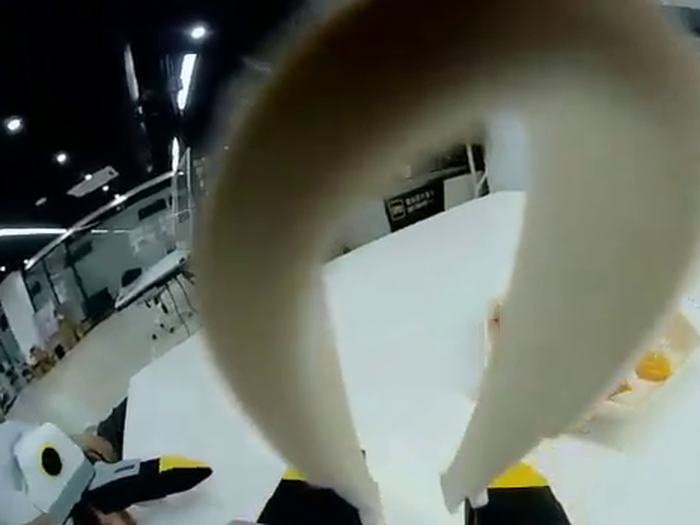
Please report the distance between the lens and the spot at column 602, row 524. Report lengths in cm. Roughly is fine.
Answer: Around 9cm.
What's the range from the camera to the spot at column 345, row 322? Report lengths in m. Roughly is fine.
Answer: Around 0.43m.
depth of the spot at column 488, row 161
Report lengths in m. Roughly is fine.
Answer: Maybe 2.44m.
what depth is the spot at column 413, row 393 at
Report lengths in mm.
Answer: Maybe 262mm.
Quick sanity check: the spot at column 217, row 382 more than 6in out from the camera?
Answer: yep
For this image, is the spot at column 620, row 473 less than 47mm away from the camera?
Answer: nope
